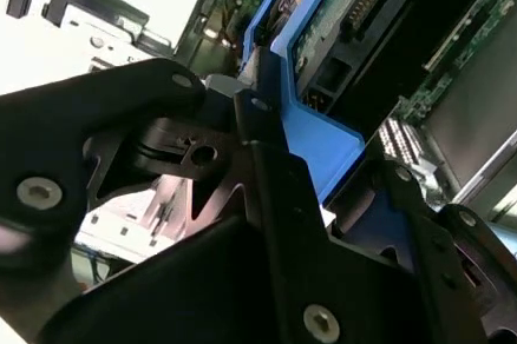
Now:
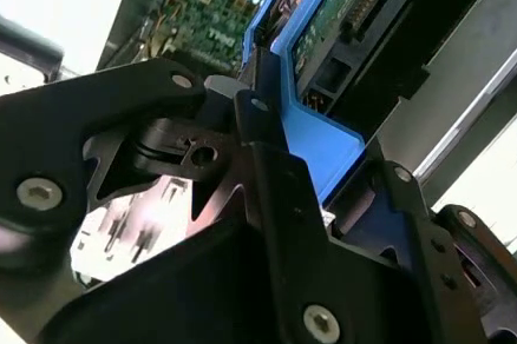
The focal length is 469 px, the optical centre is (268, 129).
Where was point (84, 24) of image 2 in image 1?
out of view
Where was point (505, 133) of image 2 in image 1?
out of view
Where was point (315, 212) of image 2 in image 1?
on the gripper
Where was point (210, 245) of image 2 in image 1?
on the gripper
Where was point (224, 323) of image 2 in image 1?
on the gripper
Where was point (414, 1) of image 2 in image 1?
moved
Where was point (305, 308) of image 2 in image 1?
on the gripper
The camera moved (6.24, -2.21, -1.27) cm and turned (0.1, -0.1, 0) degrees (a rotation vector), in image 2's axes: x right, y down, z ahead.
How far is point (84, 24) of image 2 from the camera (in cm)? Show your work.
In image 1: out of view, so can't triangulate
Depth ~ 30.0 cm
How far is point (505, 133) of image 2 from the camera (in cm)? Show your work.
In image 1: out of view, so can't triangulate
Depth ~ 51.1 cm
